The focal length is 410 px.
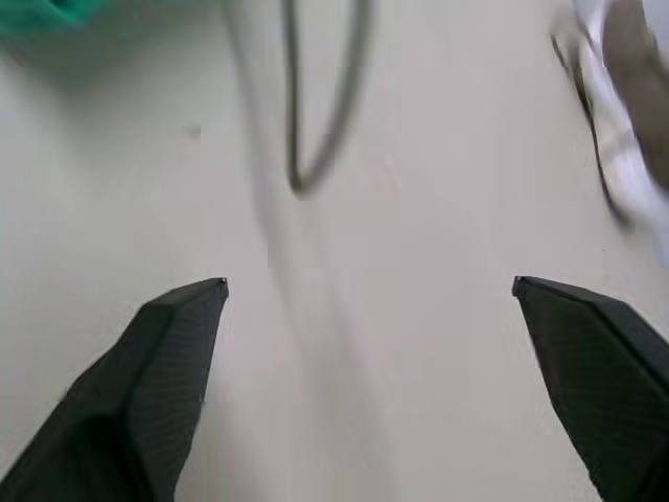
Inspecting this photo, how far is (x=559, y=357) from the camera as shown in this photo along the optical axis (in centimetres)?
8.3

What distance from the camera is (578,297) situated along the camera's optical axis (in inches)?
3.06

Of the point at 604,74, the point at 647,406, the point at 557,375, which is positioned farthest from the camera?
the point at 604,74

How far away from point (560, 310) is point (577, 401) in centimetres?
1.7

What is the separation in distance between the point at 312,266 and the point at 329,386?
50mm

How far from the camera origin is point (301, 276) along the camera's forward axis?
17.2 centimetres

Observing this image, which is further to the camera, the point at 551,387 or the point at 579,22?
the point at 579,22

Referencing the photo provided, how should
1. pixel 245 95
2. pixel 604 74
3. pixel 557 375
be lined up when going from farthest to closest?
pixel 604 74 → pixel 245 95 → pixel 557 375

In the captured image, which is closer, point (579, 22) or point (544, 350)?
point (544, 350)

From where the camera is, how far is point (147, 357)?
6.3cm

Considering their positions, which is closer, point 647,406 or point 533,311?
point 647,406

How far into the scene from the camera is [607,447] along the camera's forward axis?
0.068 meters

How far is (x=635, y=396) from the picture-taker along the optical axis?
0.204 ft

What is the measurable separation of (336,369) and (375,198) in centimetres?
8.5

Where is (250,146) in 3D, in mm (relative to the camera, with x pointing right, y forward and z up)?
(-31, 164, 42)

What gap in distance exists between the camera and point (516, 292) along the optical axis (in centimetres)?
10.2

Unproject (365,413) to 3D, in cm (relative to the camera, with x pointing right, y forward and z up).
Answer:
(1.6, 18.0, -7.1)

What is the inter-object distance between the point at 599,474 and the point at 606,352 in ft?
0.070

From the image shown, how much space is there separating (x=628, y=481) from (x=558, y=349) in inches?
0.98

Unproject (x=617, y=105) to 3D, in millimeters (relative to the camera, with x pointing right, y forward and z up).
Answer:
(335, 475, 170)

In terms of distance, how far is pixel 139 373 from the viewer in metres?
0.061

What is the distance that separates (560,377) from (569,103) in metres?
0.523

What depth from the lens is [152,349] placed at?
6.5cm
